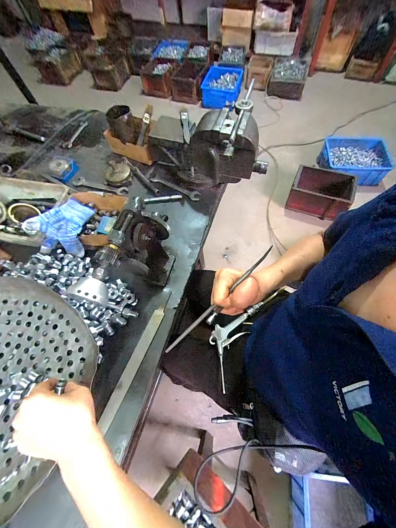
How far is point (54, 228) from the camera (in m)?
0.448
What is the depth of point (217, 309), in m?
0.292
